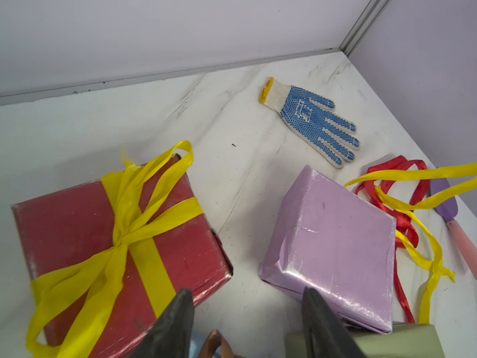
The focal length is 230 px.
Straight-line range from the fingertips to the dark red box near (68, 232): 17.1 centimeters.
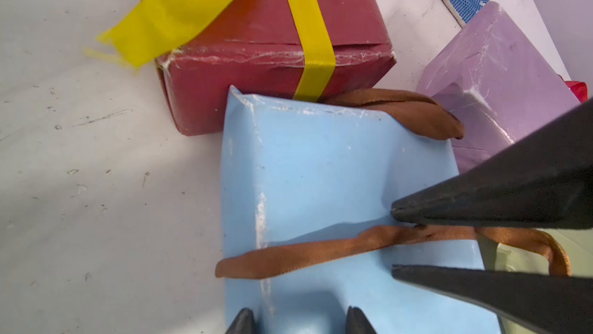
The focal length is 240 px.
Straight-line range from the fingertips to the dark red box near (263, 49): 11.4 centimeters.
